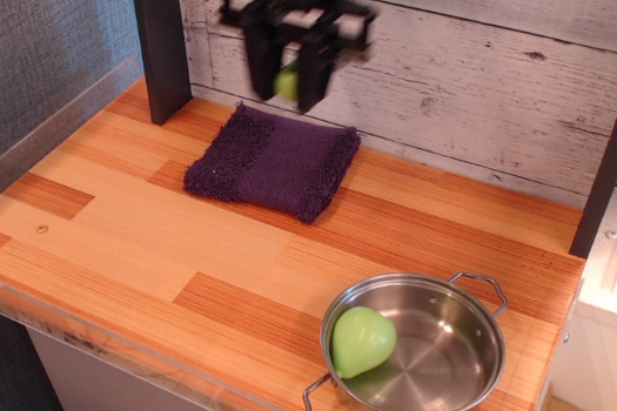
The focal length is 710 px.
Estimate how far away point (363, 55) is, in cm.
40.7
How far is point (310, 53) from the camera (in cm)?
41.2
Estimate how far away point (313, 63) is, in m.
0.42
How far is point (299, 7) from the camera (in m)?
0.40
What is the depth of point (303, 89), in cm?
43.0
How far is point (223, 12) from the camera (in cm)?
43.7
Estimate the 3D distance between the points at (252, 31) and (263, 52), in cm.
1.5
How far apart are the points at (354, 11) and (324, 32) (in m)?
0.02
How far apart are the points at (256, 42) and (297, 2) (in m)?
0.04
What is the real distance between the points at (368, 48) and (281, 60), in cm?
6.9
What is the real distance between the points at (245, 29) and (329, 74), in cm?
5.8
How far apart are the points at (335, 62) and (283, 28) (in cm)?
3.8
